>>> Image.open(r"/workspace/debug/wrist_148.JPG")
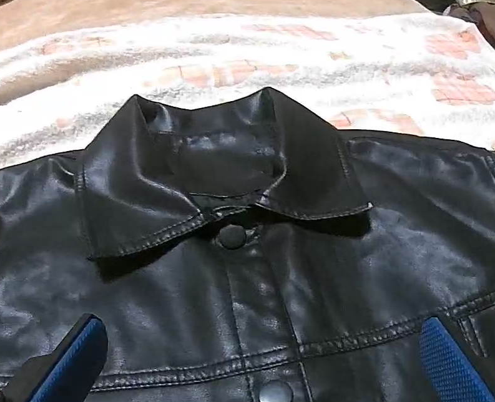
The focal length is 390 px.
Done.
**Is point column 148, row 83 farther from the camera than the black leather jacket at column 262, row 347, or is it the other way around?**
point column 148, row 83

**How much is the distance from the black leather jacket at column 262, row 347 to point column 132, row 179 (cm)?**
about 13.5 centimeters

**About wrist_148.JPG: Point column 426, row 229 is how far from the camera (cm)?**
about 24.4 centimeters

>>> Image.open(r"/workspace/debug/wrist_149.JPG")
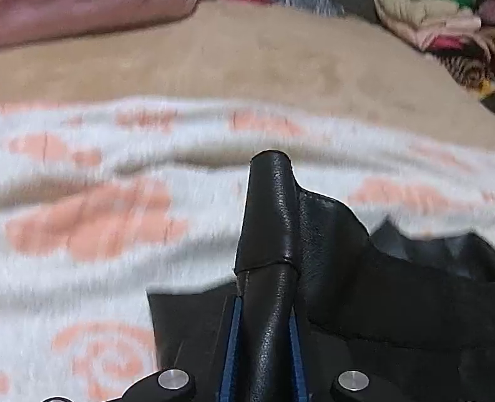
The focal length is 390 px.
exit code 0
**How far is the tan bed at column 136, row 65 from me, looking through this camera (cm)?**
about 60.5 centimeters

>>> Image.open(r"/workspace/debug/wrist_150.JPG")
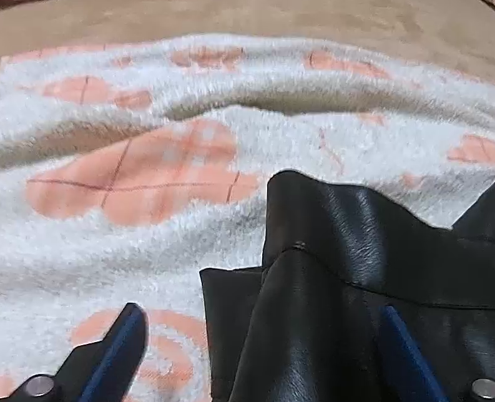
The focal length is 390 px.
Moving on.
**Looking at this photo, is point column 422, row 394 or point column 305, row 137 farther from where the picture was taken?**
point column 305, row 137

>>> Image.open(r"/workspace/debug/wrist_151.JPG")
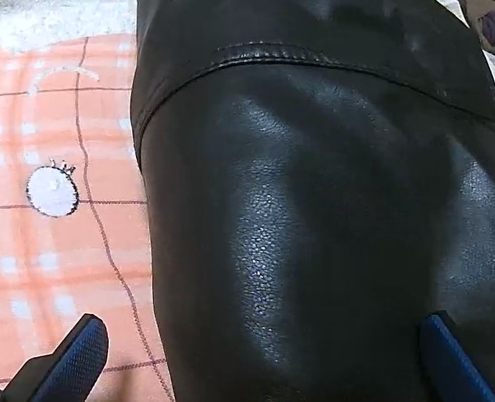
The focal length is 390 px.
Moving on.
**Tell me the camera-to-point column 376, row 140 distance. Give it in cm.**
about 11.3 centimeters

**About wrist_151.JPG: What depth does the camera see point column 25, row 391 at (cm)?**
about 6.7 centimeters

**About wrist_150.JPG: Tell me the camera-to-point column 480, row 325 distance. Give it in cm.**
about 14.0 centimeters

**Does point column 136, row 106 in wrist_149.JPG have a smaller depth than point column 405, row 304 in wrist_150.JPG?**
no

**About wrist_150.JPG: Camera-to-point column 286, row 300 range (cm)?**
about 11.6 centimeters

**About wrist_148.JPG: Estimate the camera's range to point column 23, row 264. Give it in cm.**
about 20.7 centimeters

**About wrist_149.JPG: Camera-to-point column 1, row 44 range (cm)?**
about 60.8 centimeters

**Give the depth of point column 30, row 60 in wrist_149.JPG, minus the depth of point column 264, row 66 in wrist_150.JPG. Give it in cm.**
22.9 centimeters

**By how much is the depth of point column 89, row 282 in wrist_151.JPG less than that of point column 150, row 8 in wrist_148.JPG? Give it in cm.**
43.2 centimeters

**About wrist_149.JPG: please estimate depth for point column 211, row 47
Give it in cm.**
about 77.3 centimeters

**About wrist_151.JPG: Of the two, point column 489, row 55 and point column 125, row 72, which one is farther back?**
point column 489, row 55

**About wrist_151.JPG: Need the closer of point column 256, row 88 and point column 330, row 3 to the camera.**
point column 256, row 88

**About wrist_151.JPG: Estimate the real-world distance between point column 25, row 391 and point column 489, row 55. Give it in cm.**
about 153.7 centimeters

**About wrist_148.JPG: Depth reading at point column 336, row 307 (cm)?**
about 20.9 centimeters

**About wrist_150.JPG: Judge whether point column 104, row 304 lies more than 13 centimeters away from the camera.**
yes

